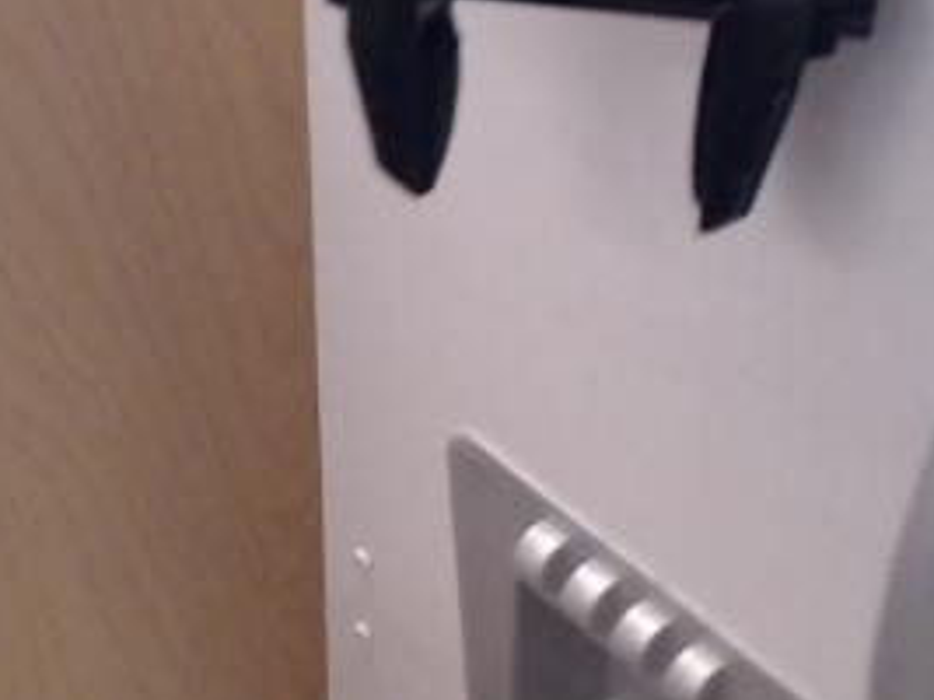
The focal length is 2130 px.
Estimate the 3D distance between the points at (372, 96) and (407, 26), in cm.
1.7
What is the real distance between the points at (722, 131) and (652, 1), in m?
0.03
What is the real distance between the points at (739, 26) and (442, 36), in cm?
6.2
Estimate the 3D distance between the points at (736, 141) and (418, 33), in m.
0.06
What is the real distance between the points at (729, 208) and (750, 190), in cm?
0.5
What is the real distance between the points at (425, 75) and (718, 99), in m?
0.05
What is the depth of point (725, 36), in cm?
35.7
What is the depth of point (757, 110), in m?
0.37
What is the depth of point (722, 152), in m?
0.37
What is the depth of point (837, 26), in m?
0.36
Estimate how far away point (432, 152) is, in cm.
40.1
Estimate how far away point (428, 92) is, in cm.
38.8
